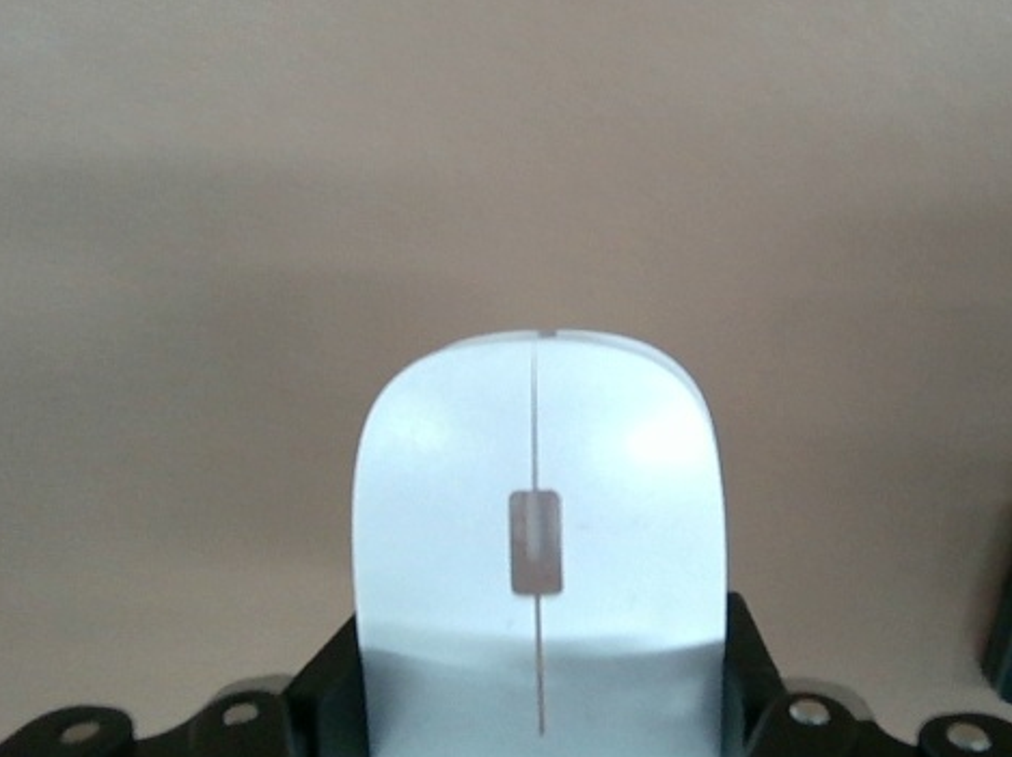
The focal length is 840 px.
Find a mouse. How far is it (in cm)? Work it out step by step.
Pixel: (540, 492)
Opposite edges: (355, 591), (726, 587)
Size in pixels = sqrt((726 - 355)^2 + (591 - 587)^2) = 371 px
Real size: about 5.6 cm
Depth = focal length * real size / size in pixels = 840 * 5.6 / 371 = 12.7 cm
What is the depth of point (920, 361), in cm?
31.3
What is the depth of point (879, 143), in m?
0.29
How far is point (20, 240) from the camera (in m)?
0.30
